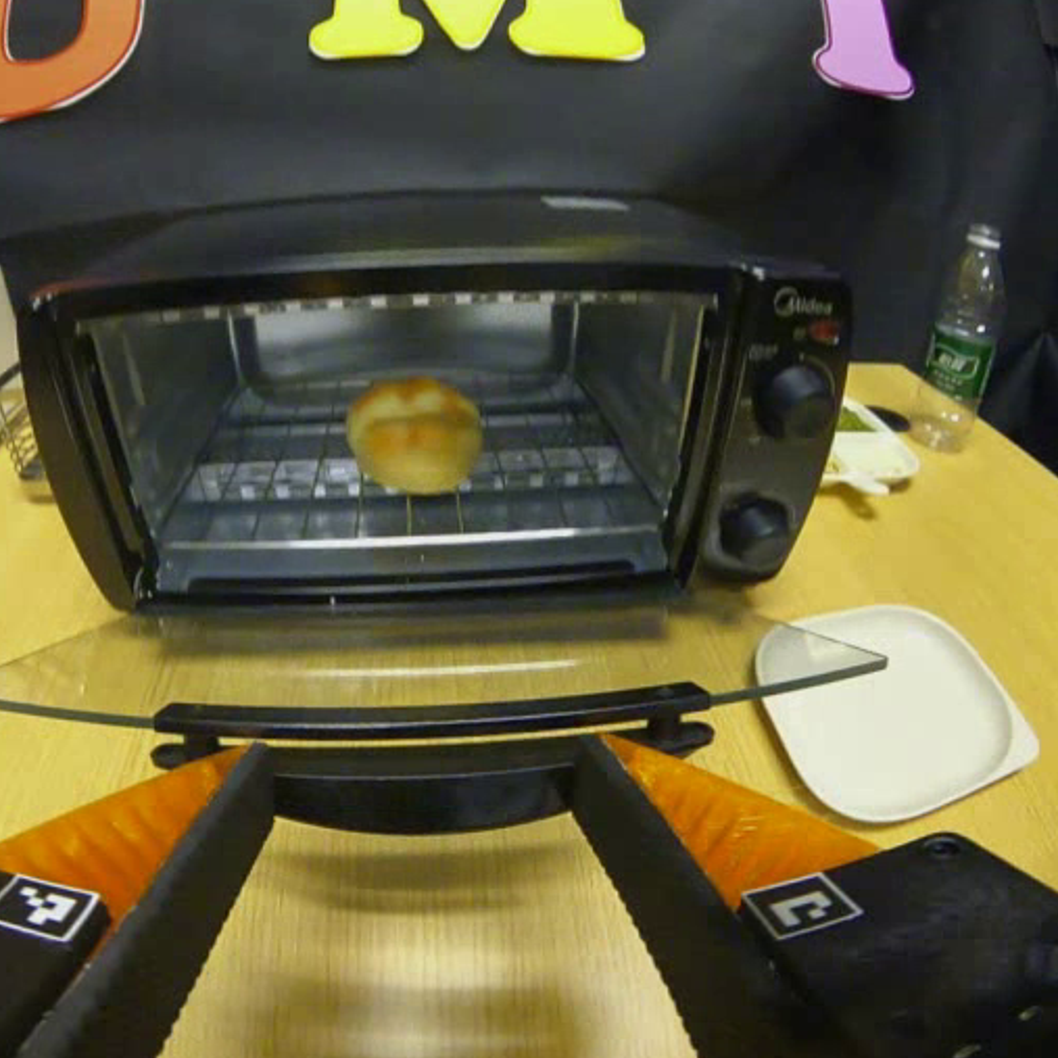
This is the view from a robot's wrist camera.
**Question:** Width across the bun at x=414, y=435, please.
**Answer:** Approx. 6.6 cm

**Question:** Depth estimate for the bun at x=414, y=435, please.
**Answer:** Approx. 31.9 cm

